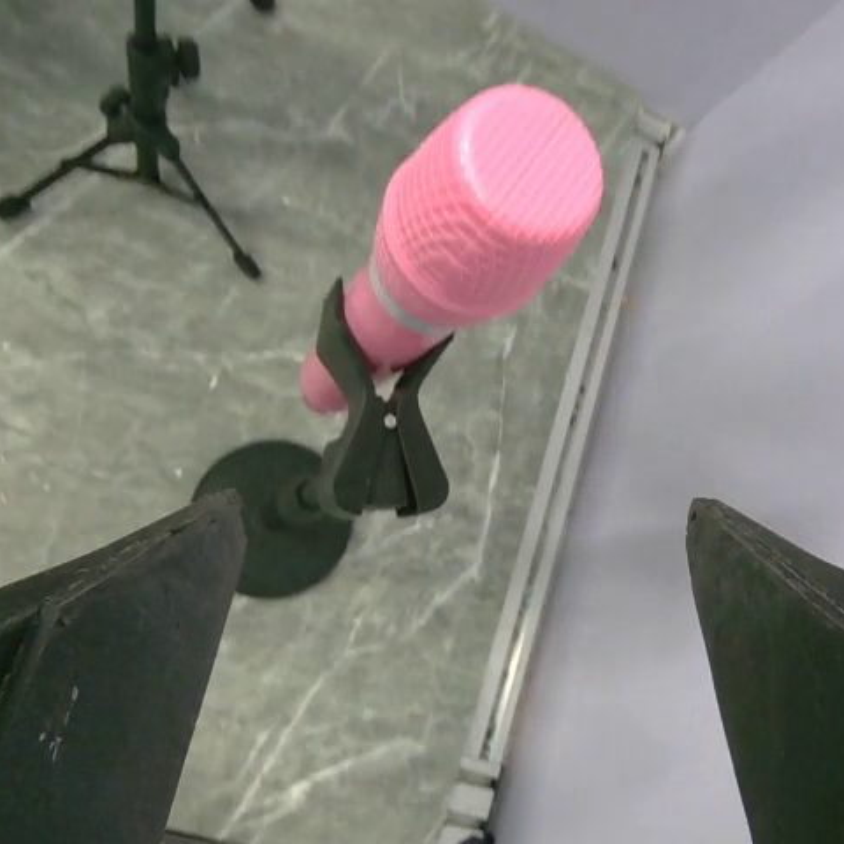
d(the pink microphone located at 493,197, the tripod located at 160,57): 0.343 m
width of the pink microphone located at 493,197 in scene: 0.042 m
